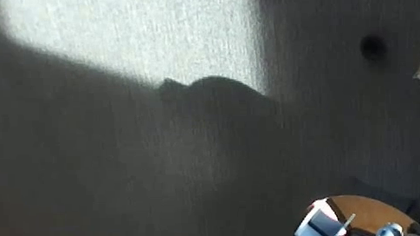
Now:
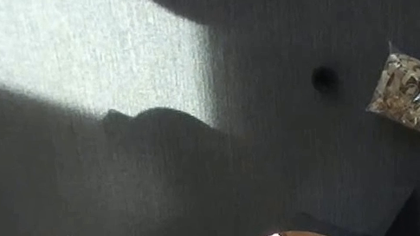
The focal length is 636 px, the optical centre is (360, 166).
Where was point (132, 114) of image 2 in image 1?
[187, 83]
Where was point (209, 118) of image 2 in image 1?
[260, 86]
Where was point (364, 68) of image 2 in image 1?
[412, 36]
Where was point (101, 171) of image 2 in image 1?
[158, 137]
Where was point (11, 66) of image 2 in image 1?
[73, 37]
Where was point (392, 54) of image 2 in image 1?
out of view
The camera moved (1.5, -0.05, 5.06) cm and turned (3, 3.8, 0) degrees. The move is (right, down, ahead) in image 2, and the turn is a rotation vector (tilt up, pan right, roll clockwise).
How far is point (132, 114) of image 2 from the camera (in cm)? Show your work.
Same point in image 1: (187, 83)
Lens distortion: small
Without the rotation = (187, 83) rotated by (-3, -3.8, 0) degrees = (142, 115)
Disparity in x = 142 - 132 = 10 px
Pixels from centre = 142 - 360 = -218 px
Depth = (focal length · move right - pixels from centre · move ahead) / disparity = (636 · 1.5 - (-218) · 5.06) / 10 = (954 - (-1103.08)) / 10 = 2057.08 / 10 = 205.7 cm
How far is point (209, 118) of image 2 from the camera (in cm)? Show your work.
Same point in image 1: (260, 86)
Lens distortion: small
Without the rotation = (260, 86) rotated by (-3, -3.8, 0) degrees = (217, 119)
Disparity in x = 217 - 209 = 8 px, too small to triangulate
Depth by eye ≈ 193.2 cm
